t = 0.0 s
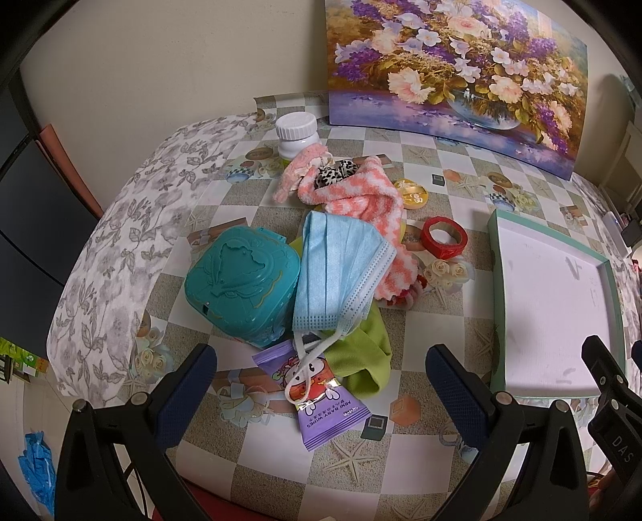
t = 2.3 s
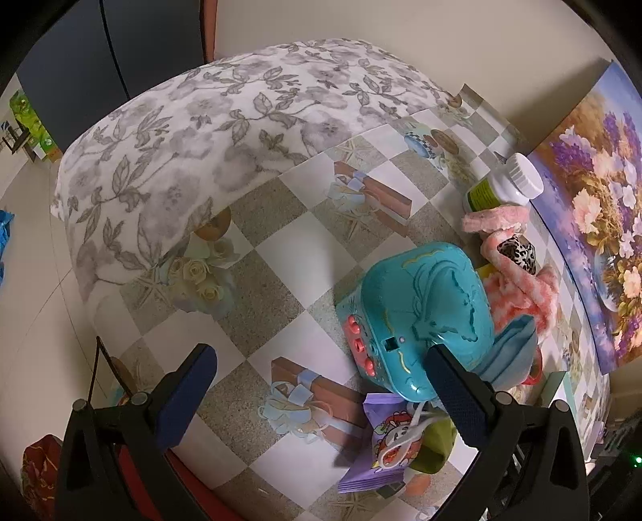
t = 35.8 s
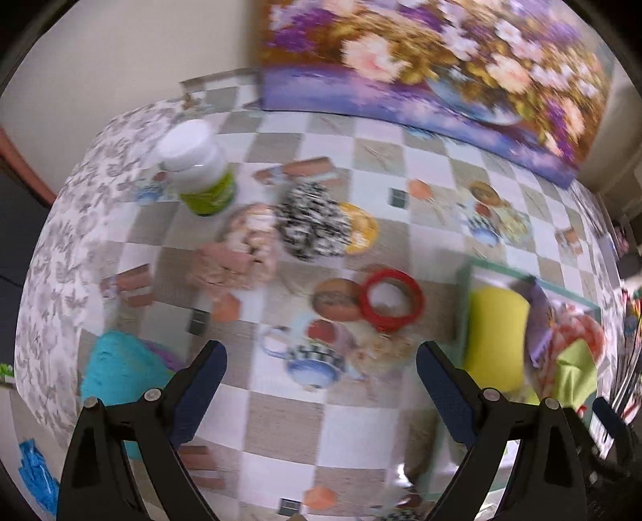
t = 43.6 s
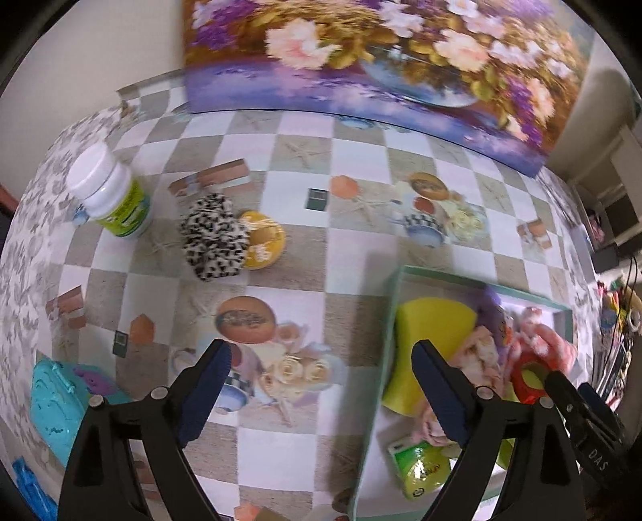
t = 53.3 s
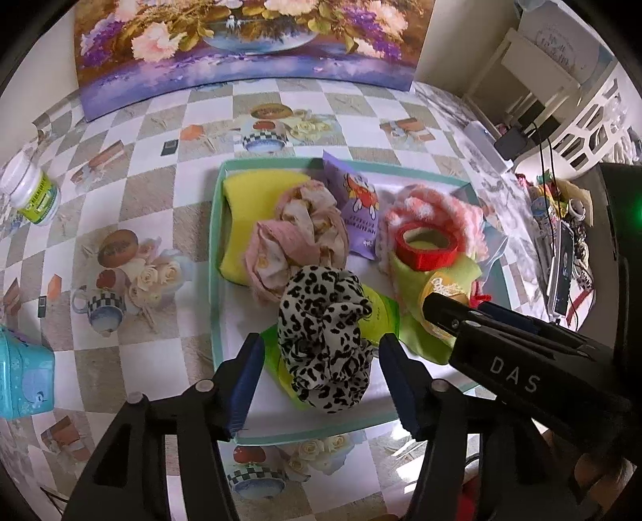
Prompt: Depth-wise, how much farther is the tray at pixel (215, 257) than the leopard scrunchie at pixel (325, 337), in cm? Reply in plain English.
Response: About 4.8cm.

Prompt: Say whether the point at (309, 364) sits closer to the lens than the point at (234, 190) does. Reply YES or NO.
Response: YES

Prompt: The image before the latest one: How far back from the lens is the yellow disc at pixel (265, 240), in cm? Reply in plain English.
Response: It's roughly 19.9cm from the lens.

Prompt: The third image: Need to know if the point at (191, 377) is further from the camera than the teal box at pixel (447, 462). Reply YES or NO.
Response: NO

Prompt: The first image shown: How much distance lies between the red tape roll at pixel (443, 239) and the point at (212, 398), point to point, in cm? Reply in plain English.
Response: About 31.8cm apart.

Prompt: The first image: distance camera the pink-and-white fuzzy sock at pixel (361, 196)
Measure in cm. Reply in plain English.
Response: 23.8cm.

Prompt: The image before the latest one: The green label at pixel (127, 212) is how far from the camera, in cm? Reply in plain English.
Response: Close to 17.0cm.

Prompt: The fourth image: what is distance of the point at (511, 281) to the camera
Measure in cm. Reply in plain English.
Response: Close to 23.4cm.

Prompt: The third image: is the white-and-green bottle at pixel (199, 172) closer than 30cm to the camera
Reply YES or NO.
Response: YES

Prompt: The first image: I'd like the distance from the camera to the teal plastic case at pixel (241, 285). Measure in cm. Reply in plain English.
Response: 17.0cm from the camera.

